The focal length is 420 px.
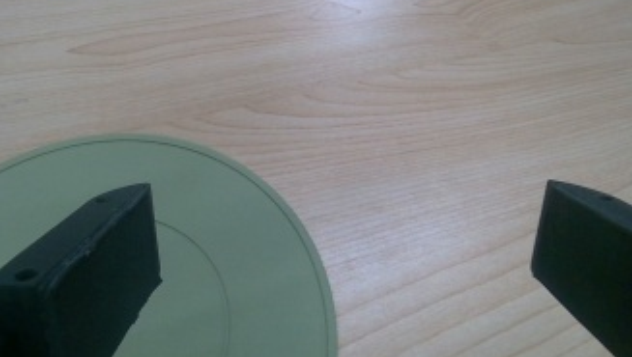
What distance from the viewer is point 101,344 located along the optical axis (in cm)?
7.0

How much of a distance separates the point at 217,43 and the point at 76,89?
7.1 cm

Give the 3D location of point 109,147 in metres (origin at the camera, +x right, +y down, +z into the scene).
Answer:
(-0.086, -0.013, 0.170)

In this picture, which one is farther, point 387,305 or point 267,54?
point 267,54

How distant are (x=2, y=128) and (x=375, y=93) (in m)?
0.170

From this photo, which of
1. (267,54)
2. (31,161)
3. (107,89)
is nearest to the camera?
(31,161)

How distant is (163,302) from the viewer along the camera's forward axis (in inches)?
5.68

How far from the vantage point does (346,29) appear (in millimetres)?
234

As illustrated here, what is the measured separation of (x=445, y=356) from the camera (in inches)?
6.22

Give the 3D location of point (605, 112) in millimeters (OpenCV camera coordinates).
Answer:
(162, -37, 239)

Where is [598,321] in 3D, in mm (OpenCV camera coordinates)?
(53, 27, 81)

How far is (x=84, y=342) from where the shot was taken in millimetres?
65

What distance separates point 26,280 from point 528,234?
0.625ft

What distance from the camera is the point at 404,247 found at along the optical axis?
0.177 metres

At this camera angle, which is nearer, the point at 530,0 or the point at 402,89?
the point at 402,89

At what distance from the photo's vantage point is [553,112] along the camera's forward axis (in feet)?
0.760

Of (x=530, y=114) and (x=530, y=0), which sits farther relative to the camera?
(x=530, y=0)

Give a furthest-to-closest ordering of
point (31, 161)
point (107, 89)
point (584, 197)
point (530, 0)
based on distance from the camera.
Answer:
point (530, 0) → point (107, 89) → point (31, 161) → point (584, 197)

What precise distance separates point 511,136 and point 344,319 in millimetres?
131

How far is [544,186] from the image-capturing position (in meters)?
0.206

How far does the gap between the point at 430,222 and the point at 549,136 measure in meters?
0.092

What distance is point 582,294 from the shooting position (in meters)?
0.085

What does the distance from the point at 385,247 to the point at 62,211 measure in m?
0.129
